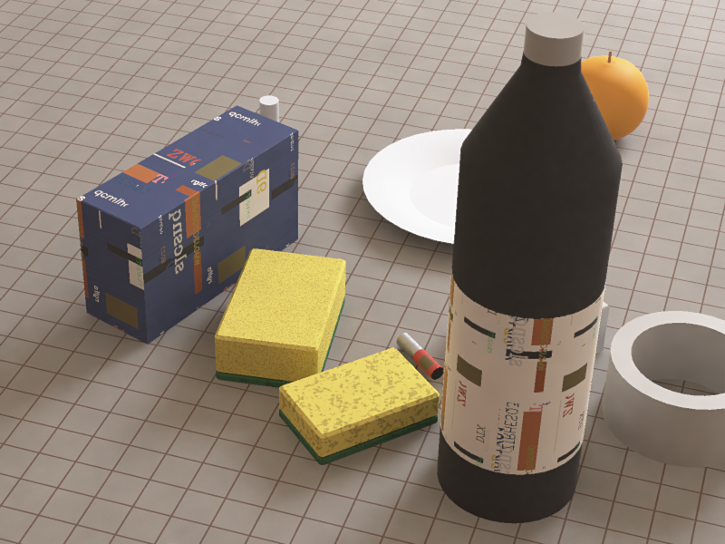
**Question:** What distance is the sponge @ <280, 318> from the camera at? Roughly is fine.
**Answer:** Around 41 inches.

**Question:** At what distance from the camera does the point at <192, 66> appear? Roughly is fine.
**Answer:** Around 56 inches.

**Question:** From where this photo was taken, how far away is the battery @ <420, 356>? Roughly is fine.
**Answer:** Around 42 inches.

**Question:** How big is the depth gap between the point at <428, 227> and the point at <265, 358>? Roughly is fine.
**Answer:** Around 6 inches.

